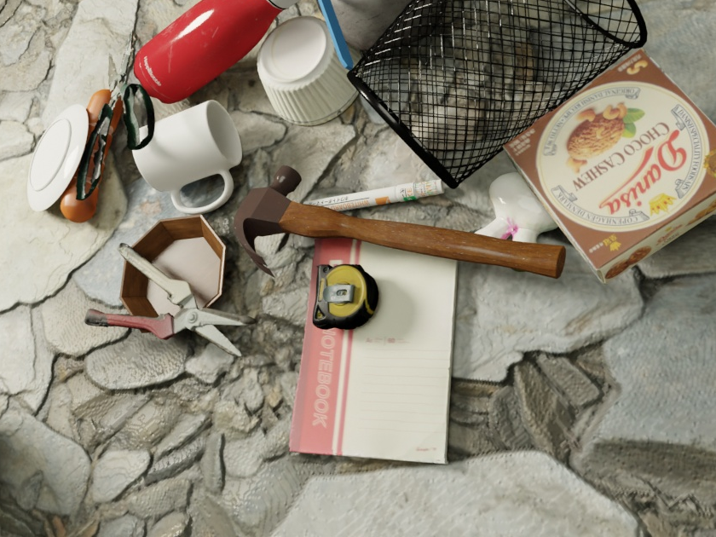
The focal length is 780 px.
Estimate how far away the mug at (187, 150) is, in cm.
84.2
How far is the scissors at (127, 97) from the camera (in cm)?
83.9
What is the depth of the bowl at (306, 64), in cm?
83.3
